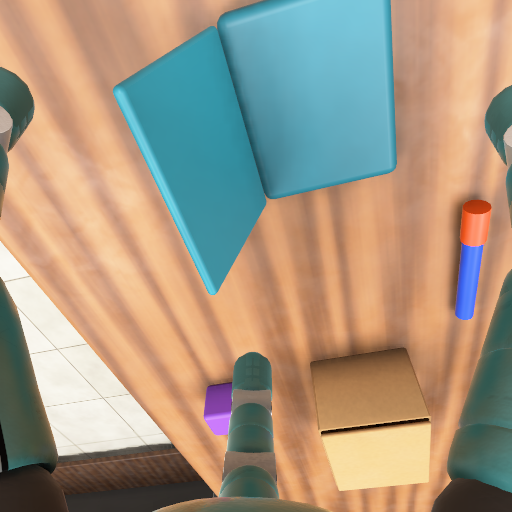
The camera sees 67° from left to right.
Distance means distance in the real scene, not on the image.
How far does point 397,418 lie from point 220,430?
0.23 metres

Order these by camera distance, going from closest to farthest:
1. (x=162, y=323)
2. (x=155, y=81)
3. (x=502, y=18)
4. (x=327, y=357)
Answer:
(x=155, y=81) < (x=502, y=18) < (x=162, y=323) < (x=327, y=357)

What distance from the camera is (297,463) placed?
0.68 meters

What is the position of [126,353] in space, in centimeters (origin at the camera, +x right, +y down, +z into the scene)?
(-16.2, 12.2, 48.4)

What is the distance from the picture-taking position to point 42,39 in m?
0.27

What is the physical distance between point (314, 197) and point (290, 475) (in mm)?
588

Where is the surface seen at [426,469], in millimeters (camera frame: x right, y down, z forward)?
(207, 259, 469)

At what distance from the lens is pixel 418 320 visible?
0.44 meters

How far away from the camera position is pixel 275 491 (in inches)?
4.81

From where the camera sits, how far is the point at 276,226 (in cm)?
36.2

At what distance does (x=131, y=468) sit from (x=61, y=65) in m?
2.45

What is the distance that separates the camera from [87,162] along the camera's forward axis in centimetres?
32.2

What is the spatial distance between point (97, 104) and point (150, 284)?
7.34 inches

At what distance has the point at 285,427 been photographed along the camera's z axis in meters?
0.60

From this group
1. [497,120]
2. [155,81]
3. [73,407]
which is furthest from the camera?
[73,407]

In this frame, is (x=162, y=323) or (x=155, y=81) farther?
(x=162, y=323)

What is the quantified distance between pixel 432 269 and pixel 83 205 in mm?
344

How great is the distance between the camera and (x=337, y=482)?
0.49 m

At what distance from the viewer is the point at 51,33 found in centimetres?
26.3

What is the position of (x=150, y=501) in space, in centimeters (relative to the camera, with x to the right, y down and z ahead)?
(-63.1, 146.8, 231.3)

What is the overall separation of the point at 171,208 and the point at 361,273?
0.25 metres

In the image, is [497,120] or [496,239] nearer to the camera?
[497,120]

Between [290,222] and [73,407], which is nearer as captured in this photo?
[290,222]
